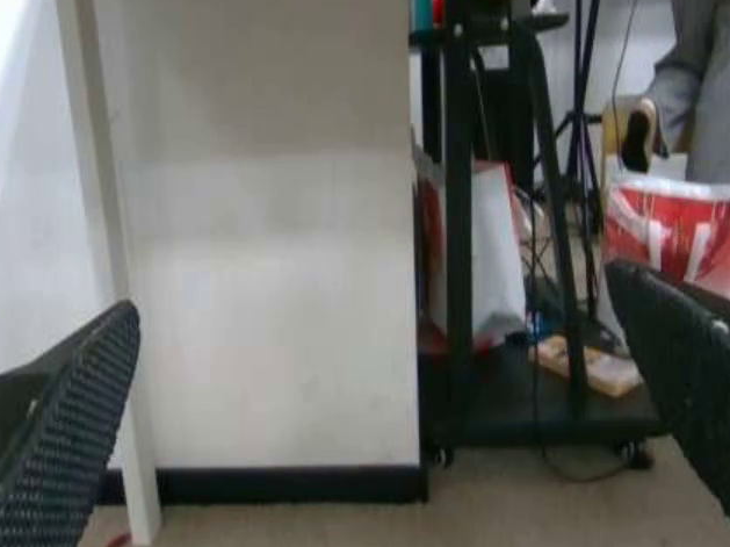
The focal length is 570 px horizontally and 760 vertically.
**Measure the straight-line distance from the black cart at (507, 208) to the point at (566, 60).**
1817mm

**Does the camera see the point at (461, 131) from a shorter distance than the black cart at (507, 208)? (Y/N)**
Y

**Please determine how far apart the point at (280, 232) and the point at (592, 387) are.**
594mm

